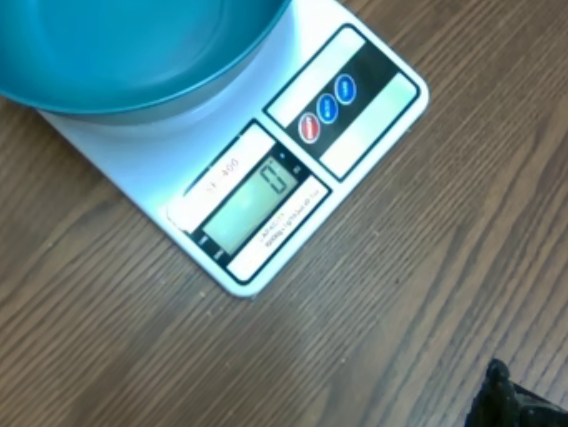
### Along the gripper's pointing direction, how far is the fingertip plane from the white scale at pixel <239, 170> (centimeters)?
18.9 cm

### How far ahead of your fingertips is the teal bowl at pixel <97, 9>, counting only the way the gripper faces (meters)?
0.229 m

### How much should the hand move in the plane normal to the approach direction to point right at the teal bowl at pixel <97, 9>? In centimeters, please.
left by 6.4 cm, up by 4.3 cm

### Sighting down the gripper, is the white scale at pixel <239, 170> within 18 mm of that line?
no

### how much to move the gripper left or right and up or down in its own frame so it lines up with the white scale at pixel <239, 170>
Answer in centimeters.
right by 1.0 cm, down by 3.2 cm

